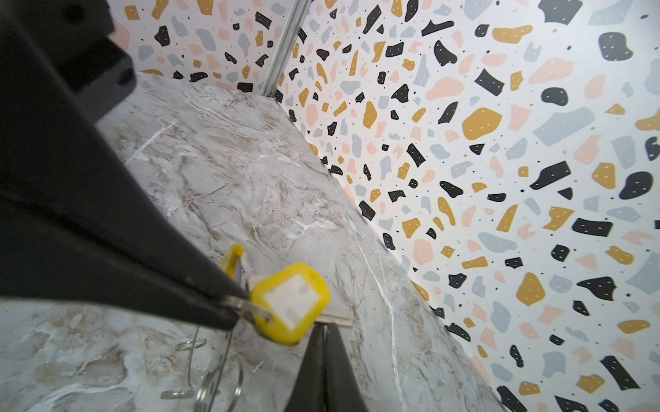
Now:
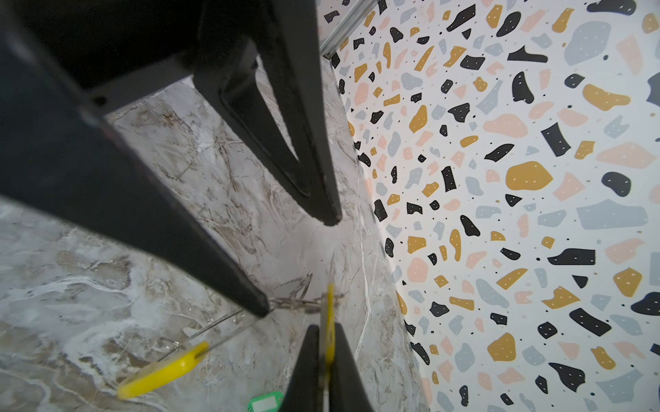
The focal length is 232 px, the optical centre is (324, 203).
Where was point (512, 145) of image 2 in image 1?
[456, 103]
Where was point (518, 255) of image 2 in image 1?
[504, 195]
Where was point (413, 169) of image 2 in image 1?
[381, 160]
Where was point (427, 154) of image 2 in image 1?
[388, 141]
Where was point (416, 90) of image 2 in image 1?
[357, 91]
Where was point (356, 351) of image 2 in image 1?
[393, 355]
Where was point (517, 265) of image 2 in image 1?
[507, 204]
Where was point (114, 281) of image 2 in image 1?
[108, 377]
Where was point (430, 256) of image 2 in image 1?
[428, 233]
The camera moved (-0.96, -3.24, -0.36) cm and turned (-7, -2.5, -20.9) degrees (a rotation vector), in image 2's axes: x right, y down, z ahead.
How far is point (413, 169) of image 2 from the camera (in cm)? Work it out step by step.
In image 1: (381, 160)
Lens distortion: small
Without the rotation = (381, 160) rotated by (7, 2.5, 20.9) degrees = (411, 156)
Shift in y = 156 - 169 = -13 px
Pixels from centre = 156 - 203 = -47 px
Depth = (focal length * move down - pixels from centre * move ahead) / shift = (232 * (-3.24) - (-47) * (-0.36)) / (-13) = (-751.68 - 16.92) / (-13) = -768.6 / (-13) = 59.1 cm
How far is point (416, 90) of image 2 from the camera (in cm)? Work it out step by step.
In image 1: (357, 91)
Lens distortion: small, but non-square pixels can throw off triangulation
Depth by eye ≈ 59.0 cm
